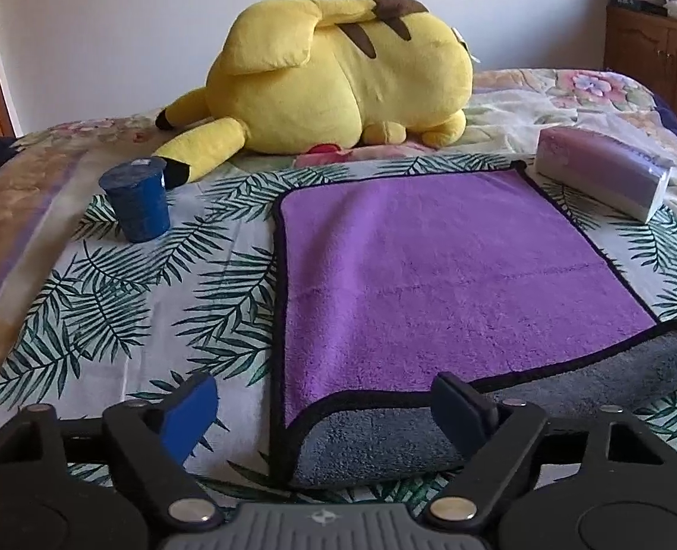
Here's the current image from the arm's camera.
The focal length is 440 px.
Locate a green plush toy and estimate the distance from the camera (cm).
No green plush toy visible
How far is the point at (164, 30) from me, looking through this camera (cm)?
128.5
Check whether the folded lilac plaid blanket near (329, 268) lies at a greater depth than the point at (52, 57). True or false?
Not in frame
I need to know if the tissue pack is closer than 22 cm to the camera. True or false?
False
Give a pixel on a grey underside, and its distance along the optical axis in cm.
(381, 443), 20.1 cm
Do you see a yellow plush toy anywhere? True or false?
True
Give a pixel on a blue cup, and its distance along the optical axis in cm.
(136, 208), 36.6 cm
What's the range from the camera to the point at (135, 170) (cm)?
37.2
